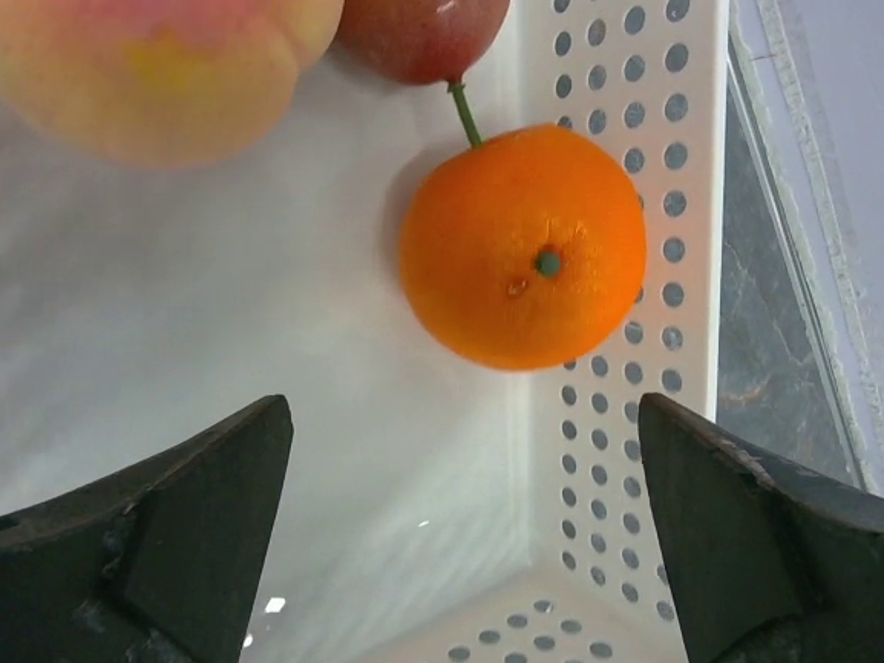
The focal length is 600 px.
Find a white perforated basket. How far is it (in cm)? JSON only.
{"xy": [466, 551], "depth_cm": 24.6}
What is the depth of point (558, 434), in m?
0.246
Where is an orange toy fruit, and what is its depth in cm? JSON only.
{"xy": [524, 231], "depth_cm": 15.6}
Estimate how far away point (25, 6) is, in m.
0.096
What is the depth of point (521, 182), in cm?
15.6
